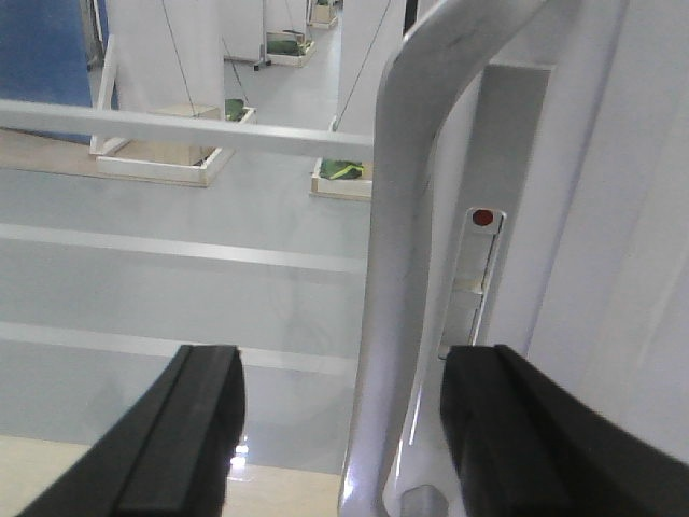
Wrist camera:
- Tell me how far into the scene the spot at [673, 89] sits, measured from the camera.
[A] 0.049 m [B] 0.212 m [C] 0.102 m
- [B] 0.212 m
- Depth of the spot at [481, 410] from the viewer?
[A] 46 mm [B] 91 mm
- [B] 91 mm
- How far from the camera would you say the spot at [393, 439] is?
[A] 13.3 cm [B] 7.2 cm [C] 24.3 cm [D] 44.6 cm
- [C] 24.3 cm
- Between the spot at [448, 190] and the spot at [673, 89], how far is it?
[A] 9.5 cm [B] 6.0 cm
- [A] 9.5 cm
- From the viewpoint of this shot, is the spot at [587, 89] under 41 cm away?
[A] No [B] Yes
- [B] Yes
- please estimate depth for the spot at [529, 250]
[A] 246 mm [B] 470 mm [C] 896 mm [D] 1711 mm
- [A] 246 mm
